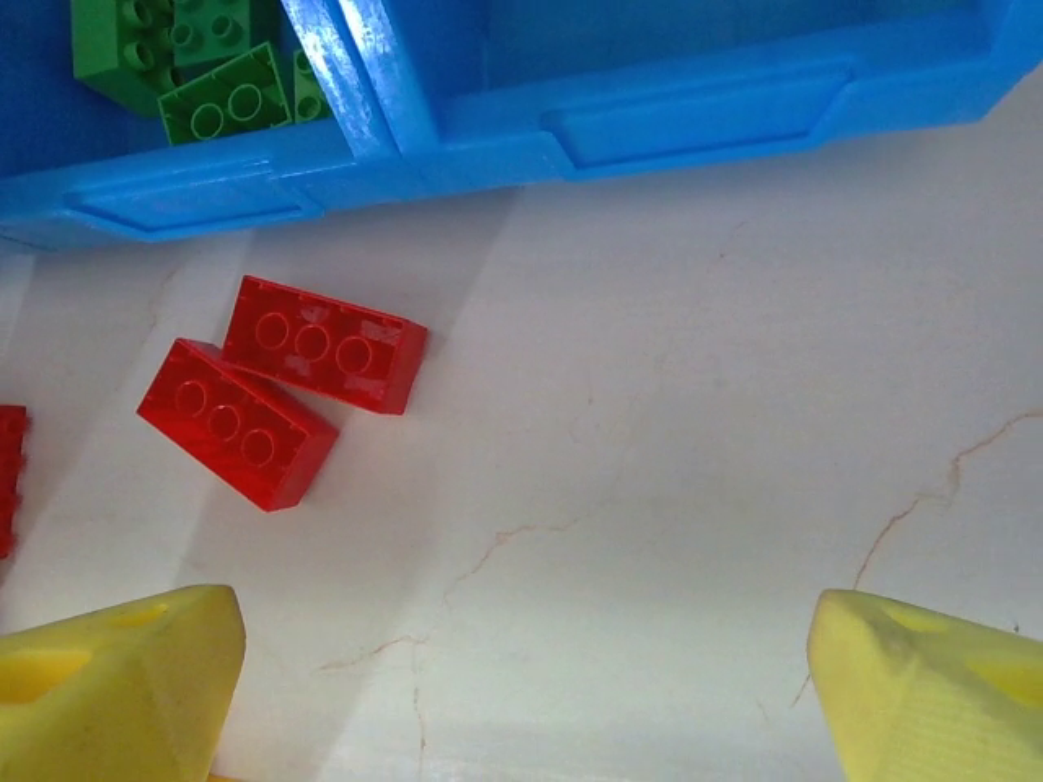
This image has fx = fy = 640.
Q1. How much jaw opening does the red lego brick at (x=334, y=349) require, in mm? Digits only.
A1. 30

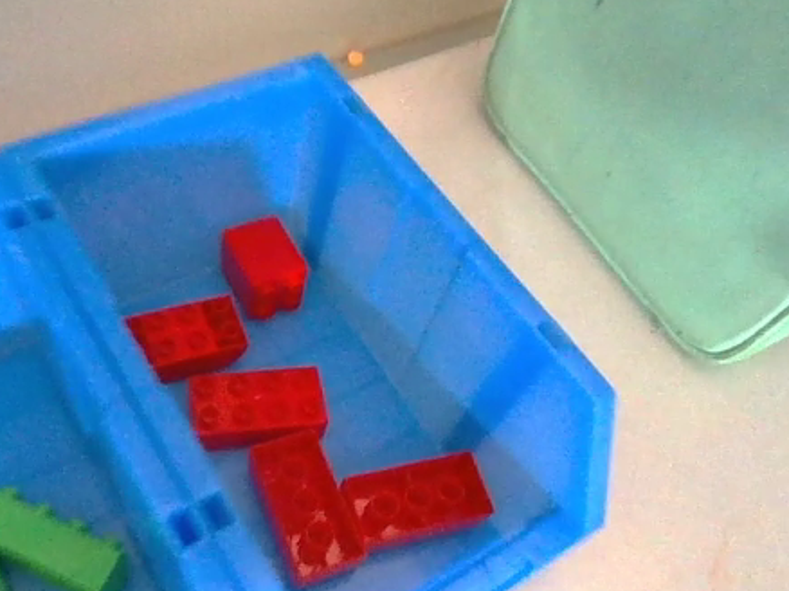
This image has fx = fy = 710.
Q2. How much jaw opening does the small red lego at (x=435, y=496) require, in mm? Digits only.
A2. 34

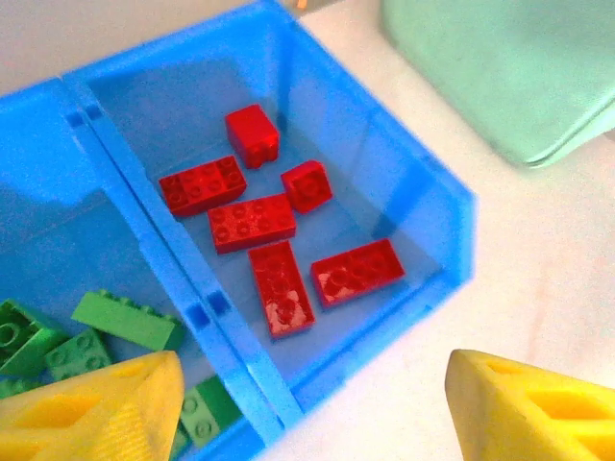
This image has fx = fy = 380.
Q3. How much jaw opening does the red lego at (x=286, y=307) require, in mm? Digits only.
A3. 31

